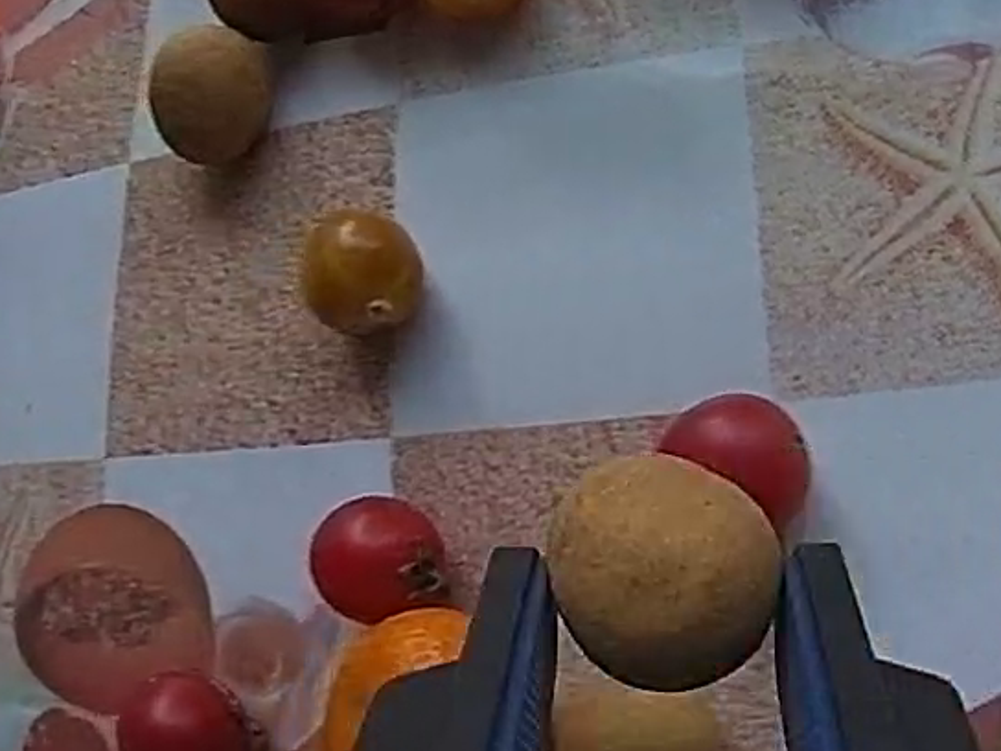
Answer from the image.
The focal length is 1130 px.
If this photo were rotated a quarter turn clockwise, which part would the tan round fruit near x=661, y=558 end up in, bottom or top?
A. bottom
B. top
A.

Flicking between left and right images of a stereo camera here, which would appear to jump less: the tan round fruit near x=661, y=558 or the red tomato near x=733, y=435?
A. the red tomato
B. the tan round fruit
A.

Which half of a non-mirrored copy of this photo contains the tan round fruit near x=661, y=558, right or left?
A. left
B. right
B.

